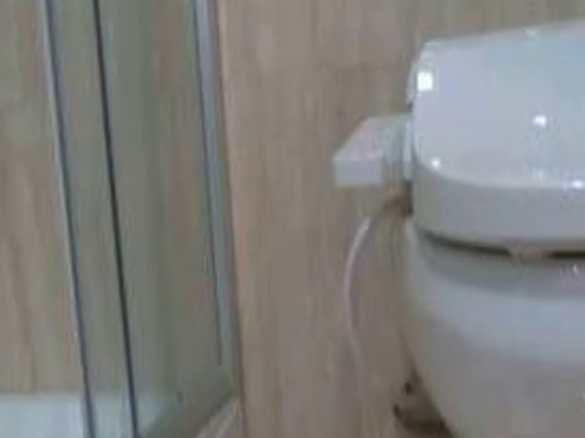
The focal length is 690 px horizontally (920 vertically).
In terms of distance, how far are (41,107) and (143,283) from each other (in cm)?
45.5

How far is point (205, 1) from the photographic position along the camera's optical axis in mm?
1302

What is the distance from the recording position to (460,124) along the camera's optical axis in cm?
72.3

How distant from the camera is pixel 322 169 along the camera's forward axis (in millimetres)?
1279

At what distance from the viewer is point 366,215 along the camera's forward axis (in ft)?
4.157

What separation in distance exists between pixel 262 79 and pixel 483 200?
2.515ft

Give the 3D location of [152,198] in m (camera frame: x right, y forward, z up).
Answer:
(-0.234, 1.197, 0.023)

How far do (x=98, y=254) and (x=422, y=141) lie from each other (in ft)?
1.576

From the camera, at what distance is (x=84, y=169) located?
95.3 centimetres

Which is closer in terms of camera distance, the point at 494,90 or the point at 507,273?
the point at 507,273

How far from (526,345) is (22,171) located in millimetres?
1125

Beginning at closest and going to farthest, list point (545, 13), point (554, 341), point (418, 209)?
point (554, 341) < point (418, 209) < point (545, 13)

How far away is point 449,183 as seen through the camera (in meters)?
0.623

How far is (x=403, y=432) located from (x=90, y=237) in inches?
25.01

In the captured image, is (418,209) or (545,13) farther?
(545,13)

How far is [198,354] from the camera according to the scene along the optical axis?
1.232m

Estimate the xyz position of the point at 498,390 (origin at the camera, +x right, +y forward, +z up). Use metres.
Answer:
(0.185, 0.596, -0.114)

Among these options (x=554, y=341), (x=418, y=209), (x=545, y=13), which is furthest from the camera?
(x=545, y=13)

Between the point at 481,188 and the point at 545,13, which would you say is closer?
the point at 481,188

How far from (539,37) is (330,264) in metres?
0.520

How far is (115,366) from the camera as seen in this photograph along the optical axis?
98.6cm

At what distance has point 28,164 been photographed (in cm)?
140.6

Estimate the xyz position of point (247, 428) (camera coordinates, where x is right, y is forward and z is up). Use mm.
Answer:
(-85, 1342, -310)
